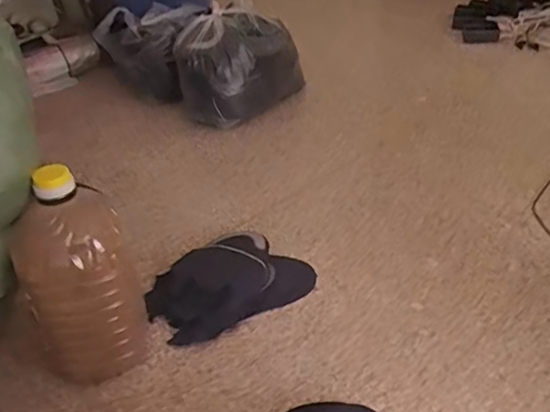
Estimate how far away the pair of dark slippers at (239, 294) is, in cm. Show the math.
Edges: (150, 321), (291, 258)
Actual span: about 32.4 cm
Apparent span = sqrt((291 - 150)^2 + (321 - 258)^2) = 154 px
Focal length: about 540 px
Depth = focal length * actual span / apparent span = 540 * 32.4 / 154 = 113.6 cm
